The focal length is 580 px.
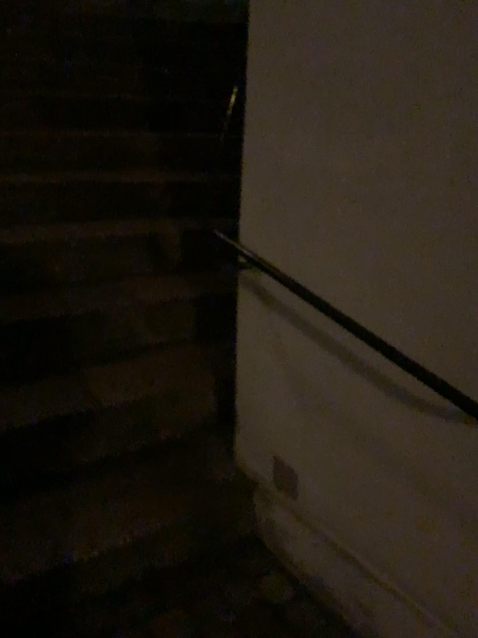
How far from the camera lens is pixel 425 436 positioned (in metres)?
1.17

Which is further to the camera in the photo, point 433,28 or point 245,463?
point 245,463

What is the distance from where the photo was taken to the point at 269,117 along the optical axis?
4.51 feet

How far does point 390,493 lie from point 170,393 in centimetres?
83

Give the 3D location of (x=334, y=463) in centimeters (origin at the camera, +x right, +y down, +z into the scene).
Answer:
(23, 35, 140)

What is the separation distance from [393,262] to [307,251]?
0.25m

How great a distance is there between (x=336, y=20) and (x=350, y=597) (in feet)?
4.27

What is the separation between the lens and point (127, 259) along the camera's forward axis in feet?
7.57

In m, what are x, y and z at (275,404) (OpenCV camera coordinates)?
(0.10, 0.23, 1.54)

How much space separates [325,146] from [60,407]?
108 centimetres

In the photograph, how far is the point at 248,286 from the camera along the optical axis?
1.56 meters

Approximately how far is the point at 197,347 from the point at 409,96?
1293 millimetres

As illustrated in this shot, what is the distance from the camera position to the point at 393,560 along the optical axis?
1.29 m

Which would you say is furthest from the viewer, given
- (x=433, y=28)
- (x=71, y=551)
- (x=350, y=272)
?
(x=71, y=551)

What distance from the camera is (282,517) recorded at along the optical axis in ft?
5.17

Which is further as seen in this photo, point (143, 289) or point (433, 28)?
point (143, 289)

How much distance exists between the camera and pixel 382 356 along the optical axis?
3.54ft

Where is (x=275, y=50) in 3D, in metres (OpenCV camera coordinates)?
(0.08, -0.61, 1.31)

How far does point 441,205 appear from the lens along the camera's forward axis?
104 centimetres

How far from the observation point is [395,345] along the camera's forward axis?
1.19m

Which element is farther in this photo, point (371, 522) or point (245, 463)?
point (245, 463)

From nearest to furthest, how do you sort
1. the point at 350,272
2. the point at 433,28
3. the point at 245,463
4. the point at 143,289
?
the point at 433,28 < the point at 350,272 < the point at 245,463 < the point at 143,289

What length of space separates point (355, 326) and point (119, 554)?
86cm
